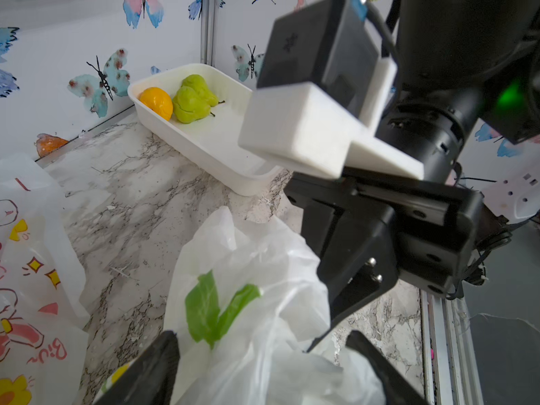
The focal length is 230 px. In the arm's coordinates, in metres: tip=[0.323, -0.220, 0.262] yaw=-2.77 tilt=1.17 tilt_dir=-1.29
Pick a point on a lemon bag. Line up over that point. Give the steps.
Lemon bag: at (246, 284)
Going straight down, the gripper lands at: (257, 339)
Offset right in the picture ≈ -0.009 m
Offset up in the picture ≈ 0.012 m
Picture right, in the arm's axes = (cos(yaw), sin(yaw)) = (cos(-2.77), sin(-2.77)) = (-0.932, -0.363)
Picture up, in the arm's axes = (-sin(yaw), cos(yaw)) = (0.363, -0.932)
Move = offset right × picture right + offset up × picture up = -0.009 × (-0.932, -0.363) + 0.012 × (0.363, -0.932) = (0.013, -0.008) m
Target = tip + move = (0.323, -0.220) + (0.013, -0.008) = (0.336, -0.228) m
Length of the move = √(0.013² + (-0.008)²) = 0.015 m
Lined up already (within 0.02 m)? 0.015 < 0.02, so yes
